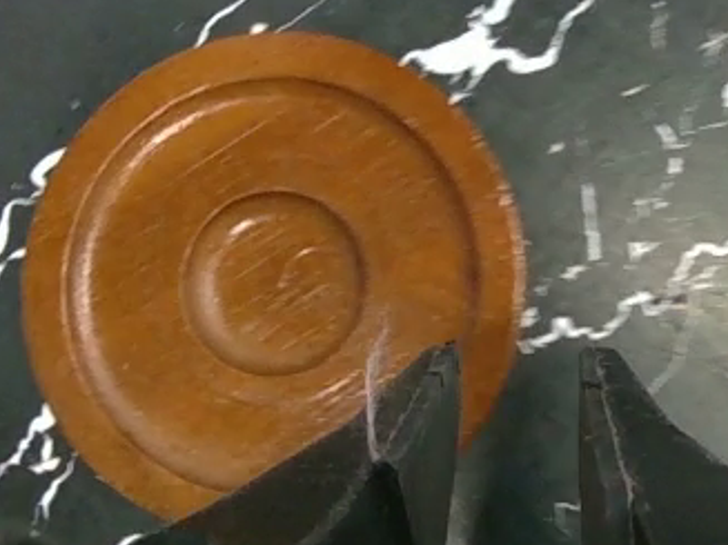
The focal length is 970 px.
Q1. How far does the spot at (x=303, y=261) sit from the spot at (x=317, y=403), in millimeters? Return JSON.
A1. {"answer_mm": 30}

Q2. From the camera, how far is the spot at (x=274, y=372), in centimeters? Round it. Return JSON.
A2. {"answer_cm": 21}

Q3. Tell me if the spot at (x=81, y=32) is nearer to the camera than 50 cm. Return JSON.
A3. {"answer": true}

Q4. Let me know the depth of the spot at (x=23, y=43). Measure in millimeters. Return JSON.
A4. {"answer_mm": 246}

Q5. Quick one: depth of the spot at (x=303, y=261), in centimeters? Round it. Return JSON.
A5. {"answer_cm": 21}

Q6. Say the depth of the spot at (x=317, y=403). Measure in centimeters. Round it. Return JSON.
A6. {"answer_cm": 21}

